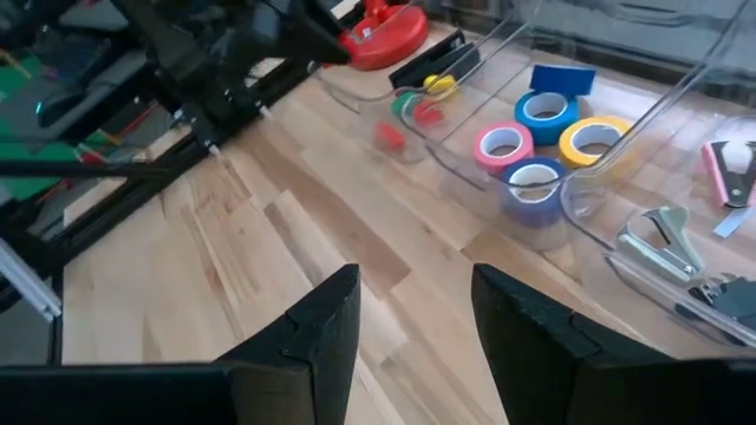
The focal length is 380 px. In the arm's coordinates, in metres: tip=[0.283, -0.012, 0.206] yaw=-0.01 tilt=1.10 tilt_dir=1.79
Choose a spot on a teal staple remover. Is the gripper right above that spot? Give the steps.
Teal staple remover: at (673, 261)
Spot straight below the gripper: (530, 422)
Error right in the image ~ 0.125 m
Error up in the image ~ 0.092 m
Image right, in the arm's axes = (cos(yaw), sin(yaw)) = (cos(-0.01), sin(-0.01)) = (1.000, -0.010)
Image up, in the arm's axes = (-sin(yaw), cos(yaw)) = (0.010, 1.000)
Move = error right * image right + error up * image up = 0.125 * (1.000, -0.010) + 0.092 * (0.010, 1.000) = (0.126, 0.091) m
New position = tip + move = (0.283, -0.012) + (0.126, 0.091) = (0.409, 0.079) m
Distance to move = sqrt(0.126**2 + 0.091**2) = 0.155 m
Lined up (within 0.02 m)? 0.155 >= 0.02, so no
